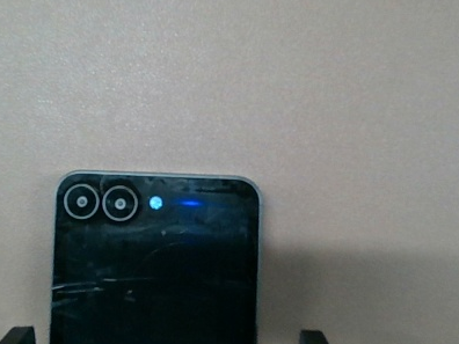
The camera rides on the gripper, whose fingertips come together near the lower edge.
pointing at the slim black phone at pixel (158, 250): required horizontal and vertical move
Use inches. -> left by 0.2, then up by 1.4
